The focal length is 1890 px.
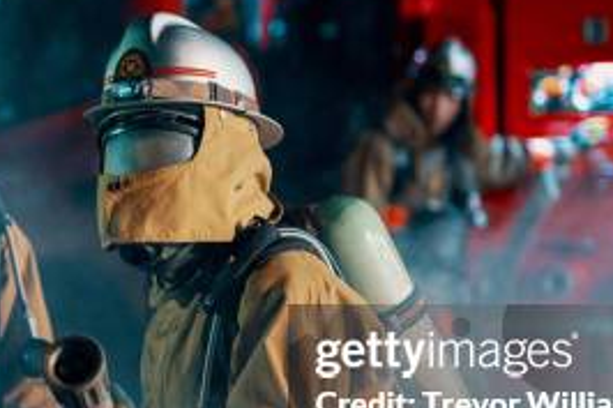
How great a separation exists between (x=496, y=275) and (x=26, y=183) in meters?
1.83

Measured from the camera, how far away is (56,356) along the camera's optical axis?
2615 mm

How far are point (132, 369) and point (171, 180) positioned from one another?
4.10m

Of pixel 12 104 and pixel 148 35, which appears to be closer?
pixel 148 35

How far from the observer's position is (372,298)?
10.6 ft

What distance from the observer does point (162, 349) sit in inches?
126

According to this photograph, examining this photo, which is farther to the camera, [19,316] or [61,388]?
[19,316]

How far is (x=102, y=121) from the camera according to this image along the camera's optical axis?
332 centimetres

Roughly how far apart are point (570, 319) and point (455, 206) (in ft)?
1.95

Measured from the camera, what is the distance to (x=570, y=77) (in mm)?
7483

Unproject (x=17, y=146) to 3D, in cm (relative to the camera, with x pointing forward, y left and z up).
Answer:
(729, 112, 22)

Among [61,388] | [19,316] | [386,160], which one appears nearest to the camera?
[61,388]

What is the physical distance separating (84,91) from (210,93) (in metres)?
4.08

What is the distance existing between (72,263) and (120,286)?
21 centimetres

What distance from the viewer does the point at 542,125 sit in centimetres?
744

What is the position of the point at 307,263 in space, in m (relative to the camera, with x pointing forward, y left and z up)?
(3.05, 0.00, -0.10)

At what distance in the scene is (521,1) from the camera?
7.59 meters

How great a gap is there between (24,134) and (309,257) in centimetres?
438

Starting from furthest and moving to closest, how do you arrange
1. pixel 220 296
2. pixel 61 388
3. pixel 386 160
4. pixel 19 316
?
pixel 386 160
pixel 19 316
pixel 220 296
pixel 61 388

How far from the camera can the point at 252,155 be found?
3327mm

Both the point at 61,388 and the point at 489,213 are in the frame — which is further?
the point at 489,213

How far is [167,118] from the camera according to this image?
3.24 metres

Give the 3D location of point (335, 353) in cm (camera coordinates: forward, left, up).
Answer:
(295, -4, -23)
